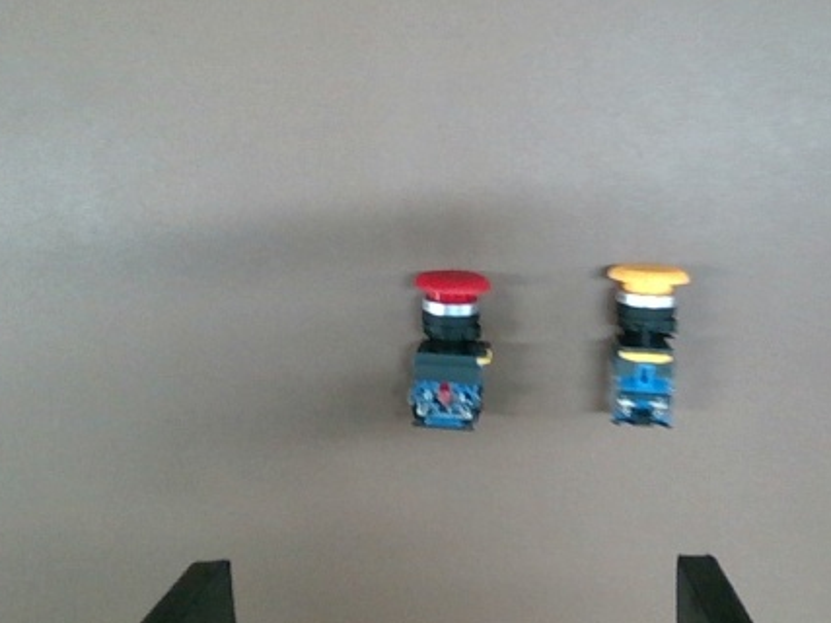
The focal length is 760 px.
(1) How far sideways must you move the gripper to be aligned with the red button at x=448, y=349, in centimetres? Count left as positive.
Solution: 1.5
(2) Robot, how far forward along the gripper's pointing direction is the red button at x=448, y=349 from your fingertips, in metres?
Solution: 0.218
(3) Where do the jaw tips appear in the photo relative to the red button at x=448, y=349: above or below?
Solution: below
